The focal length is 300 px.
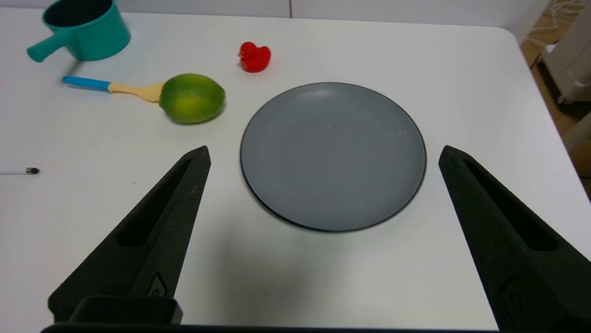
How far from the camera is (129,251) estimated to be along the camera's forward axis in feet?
0.250

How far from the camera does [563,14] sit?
5.773 feet

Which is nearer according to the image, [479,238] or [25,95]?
[479,238]

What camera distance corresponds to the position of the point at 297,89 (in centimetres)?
42.8

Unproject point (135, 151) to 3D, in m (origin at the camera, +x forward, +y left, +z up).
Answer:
(0.398, 0.216, 0.025)

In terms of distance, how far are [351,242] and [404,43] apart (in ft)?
1.264

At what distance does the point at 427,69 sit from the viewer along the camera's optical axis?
1.585 feet

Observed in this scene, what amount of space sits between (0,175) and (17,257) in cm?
13.3

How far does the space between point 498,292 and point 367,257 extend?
23.1 centimetres

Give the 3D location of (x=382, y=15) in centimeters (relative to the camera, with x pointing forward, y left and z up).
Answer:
(56.1, -15.9, 29.0)

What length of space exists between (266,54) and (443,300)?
16.10 inches

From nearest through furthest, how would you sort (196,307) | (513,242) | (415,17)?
(513,242), (196,307), (415,17)

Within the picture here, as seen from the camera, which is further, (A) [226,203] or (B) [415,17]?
(B) [415,17]

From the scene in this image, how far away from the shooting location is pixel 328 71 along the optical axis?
48.6 centimetres

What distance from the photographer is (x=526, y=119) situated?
417mm

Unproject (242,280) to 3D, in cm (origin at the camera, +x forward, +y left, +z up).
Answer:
(30.0, 5.5, -10.9)

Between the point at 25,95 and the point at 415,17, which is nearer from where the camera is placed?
the point at 25,95

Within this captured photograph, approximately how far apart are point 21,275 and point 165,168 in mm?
175

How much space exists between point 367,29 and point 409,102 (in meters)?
0.199

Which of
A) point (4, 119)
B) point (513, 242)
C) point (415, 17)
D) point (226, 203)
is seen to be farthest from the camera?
point (415, 17)

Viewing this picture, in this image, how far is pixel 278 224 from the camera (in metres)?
0.335

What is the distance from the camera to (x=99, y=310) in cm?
6.1

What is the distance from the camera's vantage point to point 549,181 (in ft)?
1.182
